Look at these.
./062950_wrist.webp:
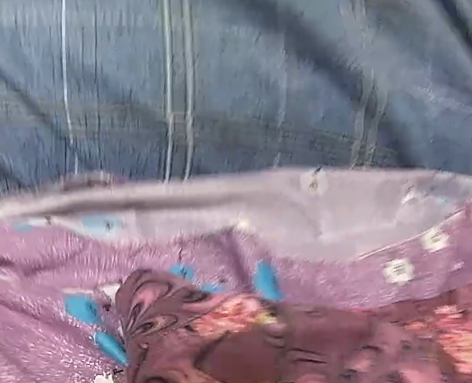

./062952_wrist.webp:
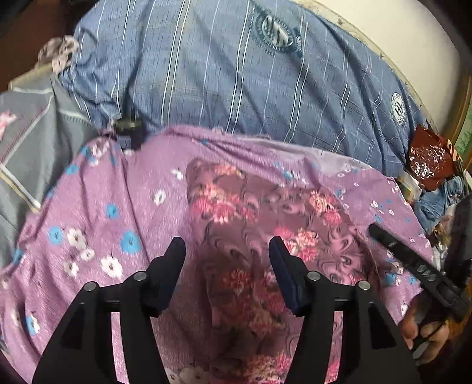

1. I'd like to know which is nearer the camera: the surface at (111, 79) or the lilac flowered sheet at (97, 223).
the lilac flowered sheet at (97, 223)
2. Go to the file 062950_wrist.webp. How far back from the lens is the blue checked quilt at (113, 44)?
26.1 cm
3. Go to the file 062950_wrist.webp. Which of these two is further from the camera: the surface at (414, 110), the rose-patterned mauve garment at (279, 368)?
the surface at (414, 110)
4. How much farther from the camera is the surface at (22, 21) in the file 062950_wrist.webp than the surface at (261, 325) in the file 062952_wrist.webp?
12.6 cm
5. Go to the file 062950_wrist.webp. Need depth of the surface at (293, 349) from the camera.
16.3 cm
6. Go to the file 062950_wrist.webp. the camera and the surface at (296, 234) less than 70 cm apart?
yes
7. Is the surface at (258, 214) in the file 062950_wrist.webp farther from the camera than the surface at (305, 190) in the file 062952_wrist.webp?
yes
